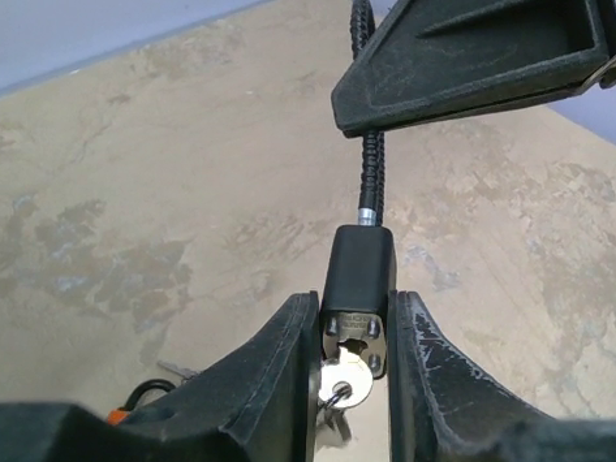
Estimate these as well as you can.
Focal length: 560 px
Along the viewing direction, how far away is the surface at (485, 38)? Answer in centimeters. The surface at (485, 38) sits about 16.1 centimeters away.
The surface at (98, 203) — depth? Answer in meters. Looks like 0.514 meters.
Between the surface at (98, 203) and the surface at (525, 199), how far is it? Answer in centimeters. Just about 41.8 centimeters.
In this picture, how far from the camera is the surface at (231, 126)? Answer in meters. Depth: 0.604 meters.
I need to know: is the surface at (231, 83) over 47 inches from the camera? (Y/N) N
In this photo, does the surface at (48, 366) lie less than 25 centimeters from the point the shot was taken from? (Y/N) N
